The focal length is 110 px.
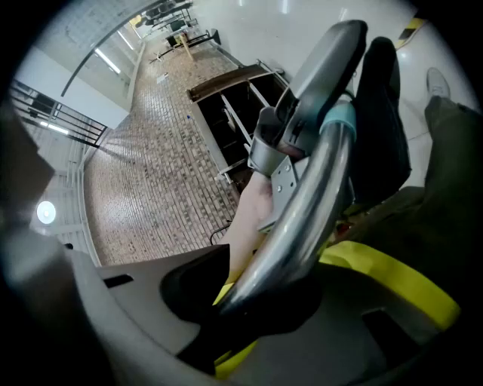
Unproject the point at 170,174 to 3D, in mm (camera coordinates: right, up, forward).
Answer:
(-891, 212, 1257)

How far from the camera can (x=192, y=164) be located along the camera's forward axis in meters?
1.244

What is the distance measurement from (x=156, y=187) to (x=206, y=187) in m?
0.716

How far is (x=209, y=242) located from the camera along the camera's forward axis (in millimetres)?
1189

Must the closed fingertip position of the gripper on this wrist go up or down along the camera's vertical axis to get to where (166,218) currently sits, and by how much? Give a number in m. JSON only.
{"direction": "down", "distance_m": 0.266}

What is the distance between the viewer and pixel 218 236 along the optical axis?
118.3 centimetres

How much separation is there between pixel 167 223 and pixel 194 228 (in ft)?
1.272

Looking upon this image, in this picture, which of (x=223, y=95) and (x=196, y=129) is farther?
(x=196, y=129)

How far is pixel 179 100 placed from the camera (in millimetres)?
1320

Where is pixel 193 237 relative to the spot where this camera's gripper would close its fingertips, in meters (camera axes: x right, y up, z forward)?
(-0.567, -0.461, 1.096)

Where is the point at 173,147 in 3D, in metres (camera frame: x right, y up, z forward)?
(-0.890, 0.578, 1.275)

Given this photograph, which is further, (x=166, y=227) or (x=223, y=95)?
(x=166, y=227)

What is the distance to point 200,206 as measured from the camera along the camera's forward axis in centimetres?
121.2

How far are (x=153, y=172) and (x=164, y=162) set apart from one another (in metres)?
0.216

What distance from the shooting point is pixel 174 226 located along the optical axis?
1.225 m

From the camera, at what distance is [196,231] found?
3.949ft

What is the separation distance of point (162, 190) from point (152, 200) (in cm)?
20.6

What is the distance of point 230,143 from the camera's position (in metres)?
1.152

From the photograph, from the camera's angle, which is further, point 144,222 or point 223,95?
point 144,222

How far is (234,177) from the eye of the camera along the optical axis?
0.846 metres

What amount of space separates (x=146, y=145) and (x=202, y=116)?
4.127ft

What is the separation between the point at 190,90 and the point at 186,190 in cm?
104.4

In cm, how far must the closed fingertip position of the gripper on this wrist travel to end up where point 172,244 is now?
153.7

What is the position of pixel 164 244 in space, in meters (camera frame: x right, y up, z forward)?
(-1.028, -0.677, 1.229)
